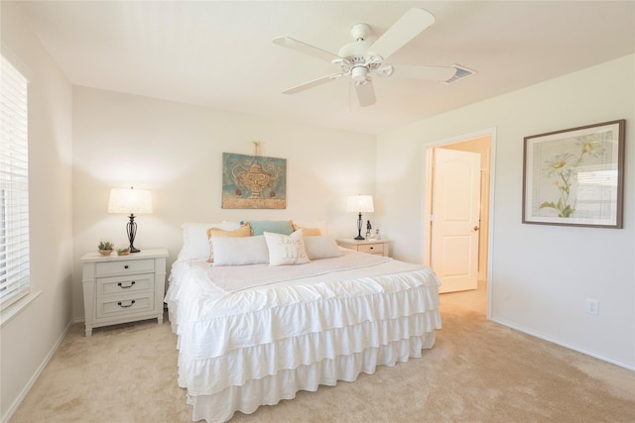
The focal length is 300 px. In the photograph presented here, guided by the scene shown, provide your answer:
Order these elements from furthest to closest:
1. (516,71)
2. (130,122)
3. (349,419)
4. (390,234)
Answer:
(390,234) → (130,122) → (516,71) → (349,419)

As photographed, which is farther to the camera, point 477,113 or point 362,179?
point 362,179

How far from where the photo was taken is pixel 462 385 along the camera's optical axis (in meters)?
1.98

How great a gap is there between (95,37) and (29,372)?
2.26 meters

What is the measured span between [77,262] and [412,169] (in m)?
4.00

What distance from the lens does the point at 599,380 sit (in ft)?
6.76

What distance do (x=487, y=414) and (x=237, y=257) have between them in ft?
6.77

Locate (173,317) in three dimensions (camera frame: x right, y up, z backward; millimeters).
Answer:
(-1321, -971, -2730)

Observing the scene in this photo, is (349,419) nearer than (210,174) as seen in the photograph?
Yes

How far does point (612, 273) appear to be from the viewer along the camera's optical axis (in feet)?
7.64

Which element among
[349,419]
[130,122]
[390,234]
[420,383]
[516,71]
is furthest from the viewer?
[390,234]

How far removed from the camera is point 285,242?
108 inches

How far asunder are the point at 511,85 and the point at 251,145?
112 inches

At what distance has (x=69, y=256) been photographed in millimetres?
2834

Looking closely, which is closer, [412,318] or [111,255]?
[412,318]

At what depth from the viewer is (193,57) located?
2.33 m

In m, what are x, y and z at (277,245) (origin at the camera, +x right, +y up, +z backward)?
(-0.36, -0.31, -2.71)

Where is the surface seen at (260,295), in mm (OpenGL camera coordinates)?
(-337, -498, -1762)

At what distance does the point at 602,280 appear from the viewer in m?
2.38

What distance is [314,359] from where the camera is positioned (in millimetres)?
1831

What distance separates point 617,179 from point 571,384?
1.55 metres

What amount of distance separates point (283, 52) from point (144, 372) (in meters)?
2.51

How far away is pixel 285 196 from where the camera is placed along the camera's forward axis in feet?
12.9
